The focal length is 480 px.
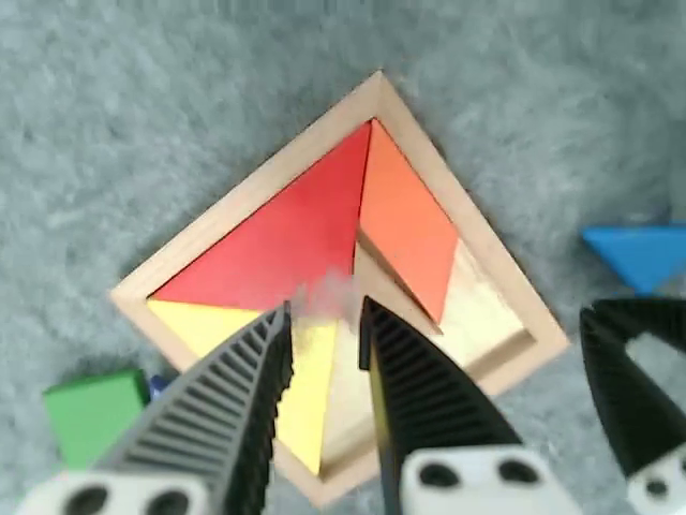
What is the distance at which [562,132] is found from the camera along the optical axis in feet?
0.546

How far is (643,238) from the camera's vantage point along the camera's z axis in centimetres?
17.0

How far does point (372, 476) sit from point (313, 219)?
116 mm

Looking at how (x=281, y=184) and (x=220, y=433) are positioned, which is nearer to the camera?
(x=220, y=433)

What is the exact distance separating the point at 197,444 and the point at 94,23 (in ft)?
0.450

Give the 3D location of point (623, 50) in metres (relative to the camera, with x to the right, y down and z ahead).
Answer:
(0.092, -0.068, 0.158)

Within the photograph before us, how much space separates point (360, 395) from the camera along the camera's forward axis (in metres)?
0.193

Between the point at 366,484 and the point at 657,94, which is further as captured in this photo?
the point at 366,484

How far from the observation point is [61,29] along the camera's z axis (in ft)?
0.500

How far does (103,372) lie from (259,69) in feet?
0.422

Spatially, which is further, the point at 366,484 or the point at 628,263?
the point at 366,484

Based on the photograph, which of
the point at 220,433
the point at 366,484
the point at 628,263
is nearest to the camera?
the point at 220,433

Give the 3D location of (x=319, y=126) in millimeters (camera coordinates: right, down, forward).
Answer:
(-7, -42, 154)

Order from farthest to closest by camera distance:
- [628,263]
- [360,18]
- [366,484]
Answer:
[366,484], [628,263], [360,18]

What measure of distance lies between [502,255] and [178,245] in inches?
4.40

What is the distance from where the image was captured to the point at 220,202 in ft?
0.526

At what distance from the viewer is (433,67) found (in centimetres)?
15.8

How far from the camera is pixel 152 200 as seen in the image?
16.9cm

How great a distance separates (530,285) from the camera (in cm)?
17.4

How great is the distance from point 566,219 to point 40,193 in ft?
0.611

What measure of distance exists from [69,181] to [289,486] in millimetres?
148

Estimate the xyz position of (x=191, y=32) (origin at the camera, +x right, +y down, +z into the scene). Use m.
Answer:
(-0.047, -0.072, 0.153)

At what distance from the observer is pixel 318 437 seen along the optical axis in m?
0.189
